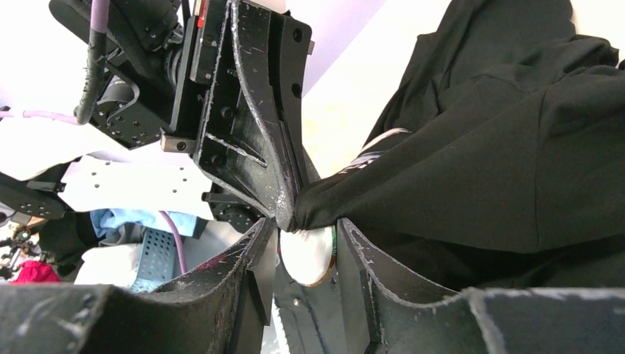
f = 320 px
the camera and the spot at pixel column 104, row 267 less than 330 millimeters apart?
No
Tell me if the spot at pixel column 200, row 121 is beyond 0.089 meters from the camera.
Yes
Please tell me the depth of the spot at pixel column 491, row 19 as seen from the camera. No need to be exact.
Somewhere near 37 centimeters.
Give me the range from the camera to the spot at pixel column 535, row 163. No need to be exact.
Maybe 21 centimeters.
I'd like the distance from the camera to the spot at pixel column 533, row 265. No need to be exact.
About 23 centimeters.
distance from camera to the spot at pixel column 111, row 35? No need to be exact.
Maybe 21 centimeters.
